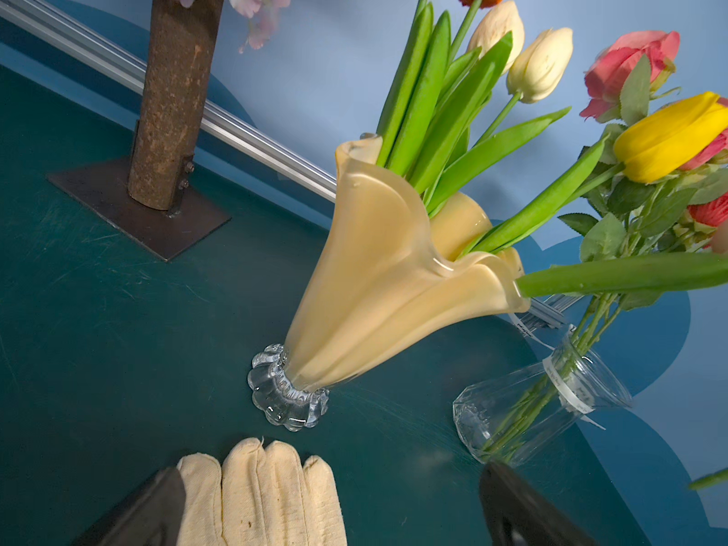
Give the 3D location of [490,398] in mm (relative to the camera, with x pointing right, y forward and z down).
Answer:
(159, 400, 151)

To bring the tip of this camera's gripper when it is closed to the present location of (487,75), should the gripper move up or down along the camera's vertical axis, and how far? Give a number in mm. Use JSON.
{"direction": "up", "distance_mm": 159}

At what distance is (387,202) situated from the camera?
16.2cm

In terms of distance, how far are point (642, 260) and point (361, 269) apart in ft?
0.425

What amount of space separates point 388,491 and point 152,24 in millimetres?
444

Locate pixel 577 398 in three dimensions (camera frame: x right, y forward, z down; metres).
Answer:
(0.230, 0.350, 0.128)

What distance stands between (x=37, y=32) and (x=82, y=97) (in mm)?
66

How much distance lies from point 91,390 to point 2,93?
355 millimetres

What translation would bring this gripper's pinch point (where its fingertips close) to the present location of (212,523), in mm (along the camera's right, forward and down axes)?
(-91, 92, 99)

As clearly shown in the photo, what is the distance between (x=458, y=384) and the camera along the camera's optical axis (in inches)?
19.07

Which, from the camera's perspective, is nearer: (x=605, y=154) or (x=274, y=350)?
(x=605, y=154)

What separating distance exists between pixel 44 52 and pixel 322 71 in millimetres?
347

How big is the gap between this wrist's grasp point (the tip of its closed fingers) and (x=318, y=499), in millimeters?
190

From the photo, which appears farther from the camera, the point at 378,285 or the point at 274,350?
the point at 274,350

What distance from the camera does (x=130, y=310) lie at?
247 mm

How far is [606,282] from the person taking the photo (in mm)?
156

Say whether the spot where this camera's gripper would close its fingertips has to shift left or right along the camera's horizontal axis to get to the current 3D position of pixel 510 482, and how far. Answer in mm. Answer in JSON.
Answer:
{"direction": "right", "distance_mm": 50}

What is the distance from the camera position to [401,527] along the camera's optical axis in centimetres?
27.6

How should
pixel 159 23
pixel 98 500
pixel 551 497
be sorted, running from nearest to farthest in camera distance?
pixel 98 500 → pixel 159 23 → pixel 551 497

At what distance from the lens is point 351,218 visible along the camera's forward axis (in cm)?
17.7

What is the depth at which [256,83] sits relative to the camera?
0.447m

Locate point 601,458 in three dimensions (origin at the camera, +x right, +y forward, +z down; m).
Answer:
(0.477, 0.650, 0.353)

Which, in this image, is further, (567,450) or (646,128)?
(567,450)

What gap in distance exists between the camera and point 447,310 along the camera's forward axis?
19.1cm

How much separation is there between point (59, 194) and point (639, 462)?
0.968m

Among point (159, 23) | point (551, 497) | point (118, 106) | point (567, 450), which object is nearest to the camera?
point (159, 23)

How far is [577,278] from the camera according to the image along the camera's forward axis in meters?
0.164
